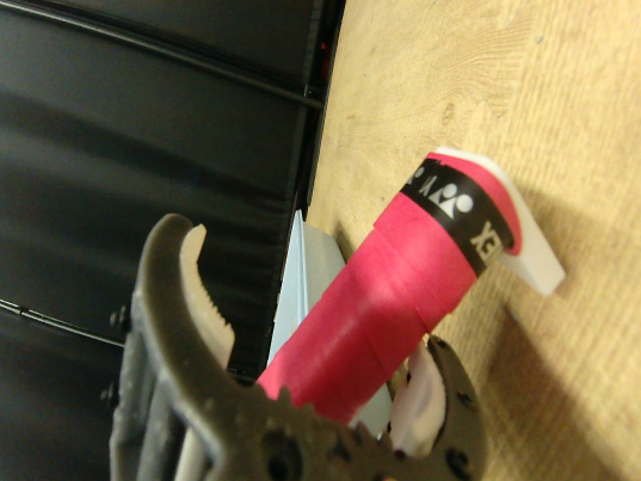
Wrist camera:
Given pixel (13, 346) and pixel (11, 7), return the one farther from the camera.
1) pixel (13, 346) 2) pixel (11, 7)
Answer: 1
Can you measure pixel (11, 7) to pixel (289, 191)?
1) 115.8 cm 2) 62.2 cm
Answer: 2
how far is it pixel (68, 173) to pixel (13, 346)
1) 74.7 cm 2) 296.9 cm 3) 37.4 cm 4) 148.9 cm
Answer: 3
camera to pixel (313, 42) distance pls
1) 35.8 cm 2) 118.0 cm 3) 65.0 cm
Answer: 3
